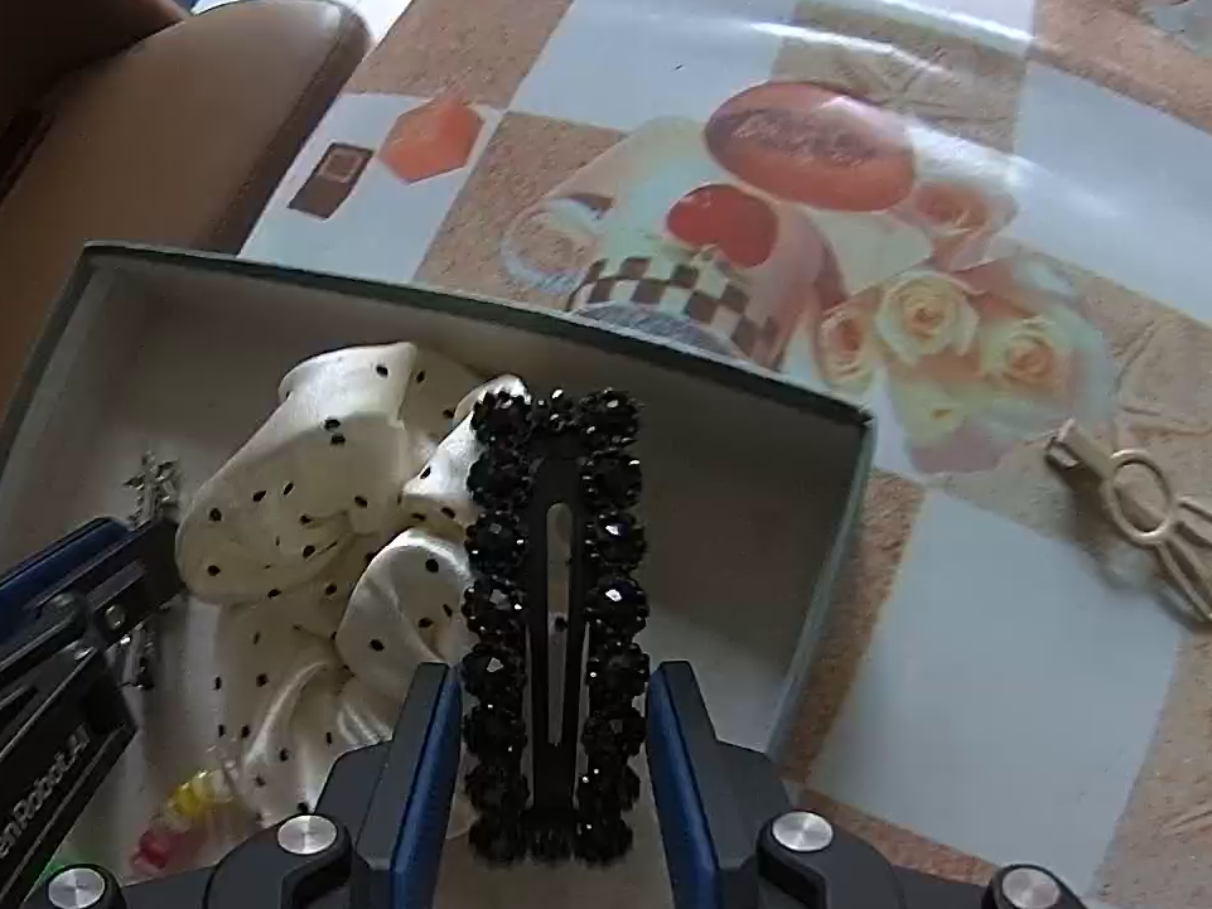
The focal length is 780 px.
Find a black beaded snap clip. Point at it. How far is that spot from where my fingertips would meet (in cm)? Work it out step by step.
Where the fingertips would meet: at (555, 707), depth ≈ 12.9 cm
Black beaded snap clip: at (551, 797), depth ≈ 11.6 cm
Ahead = object depth - fingertip depth = 11.6 - 12.9 = -1.3 cm
Right of the fingertips ≈ -0.1 cm
Down from the fingertips ≈ 1.1 cm
Total distance = sqrt(ahead^2 + right^2 + down^2) = sqrt((-1.3)^2 + (-0.1)^2 + 1.1^2) = 1.7 cm
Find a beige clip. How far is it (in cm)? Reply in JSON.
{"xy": [1196, 546], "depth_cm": 11.8}
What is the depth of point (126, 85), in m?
0.480
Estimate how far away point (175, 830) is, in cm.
15.9
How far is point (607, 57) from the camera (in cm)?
19.2
